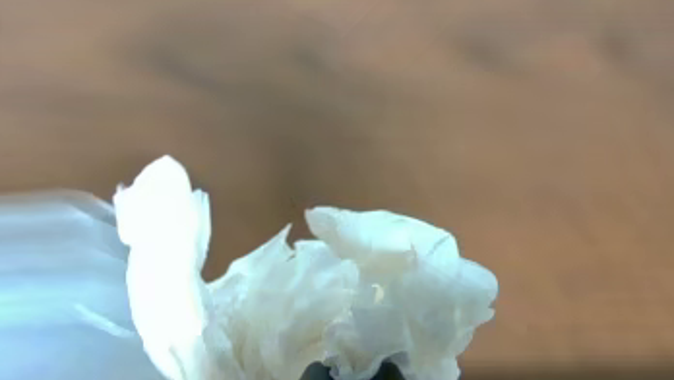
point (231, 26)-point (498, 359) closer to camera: point (498, 359)
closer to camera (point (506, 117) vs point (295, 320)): point (295, 320)
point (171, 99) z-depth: 37.8 centimetres
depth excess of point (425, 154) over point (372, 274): 28.2 centimetres
